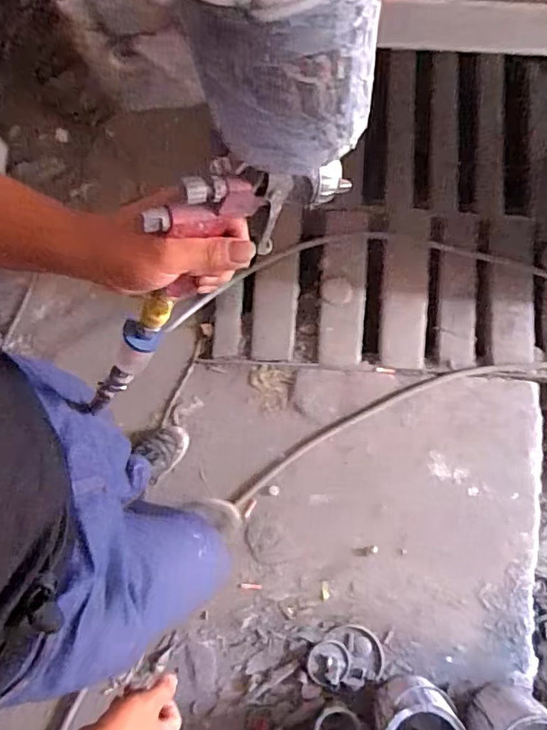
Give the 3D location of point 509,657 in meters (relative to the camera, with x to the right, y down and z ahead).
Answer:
(0.551, 0.682, 1.151)

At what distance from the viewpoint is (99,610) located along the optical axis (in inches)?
21.77

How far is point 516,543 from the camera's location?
119.0 cm

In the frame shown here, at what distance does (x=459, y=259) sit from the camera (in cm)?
139.6

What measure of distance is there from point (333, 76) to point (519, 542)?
122.0cm

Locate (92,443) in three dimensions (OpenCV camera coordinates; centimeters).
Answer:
(-21.8, 9.7, 64.7)

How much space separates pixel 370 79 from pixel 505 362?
1198 mm

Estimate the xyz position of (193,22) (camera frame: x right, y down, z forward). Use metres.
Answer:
(-0.031, -0.133, 0.228)

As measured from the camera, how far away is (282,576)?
1.215 metres

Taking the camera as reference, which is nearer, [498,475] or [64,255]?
[64,255]

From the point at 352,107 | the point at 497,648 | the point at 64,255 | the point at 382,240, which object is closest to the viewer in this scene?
the point at 352,107

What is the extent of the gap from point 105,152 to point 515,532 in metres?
1.553

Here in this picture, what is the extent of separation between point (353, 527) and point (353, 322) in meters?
0.520

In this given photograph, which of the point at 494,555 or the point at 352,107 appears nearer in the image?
the point at 352,107

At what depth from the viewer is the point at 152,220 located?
364mm

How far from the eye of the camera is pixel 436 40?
61.5 cm

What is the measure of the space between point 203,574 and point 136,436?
647 mm

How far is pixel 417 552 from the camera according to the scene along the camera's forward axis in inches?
47.09

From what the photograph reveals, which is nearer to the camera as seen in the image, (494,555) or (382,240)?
(494,555)

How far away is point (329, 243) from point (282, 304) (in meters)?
0.198

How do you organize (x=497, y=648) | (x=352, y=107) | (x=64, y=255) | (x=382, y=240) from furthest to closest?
1. (x=382, y=240)
2. (x=497, y=648)
3. (x=64, y=255)
4. (x=352, y=107)

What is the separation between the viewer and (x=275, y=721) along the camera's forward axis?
1110mm

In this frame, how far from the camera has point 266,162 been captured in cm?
30.2
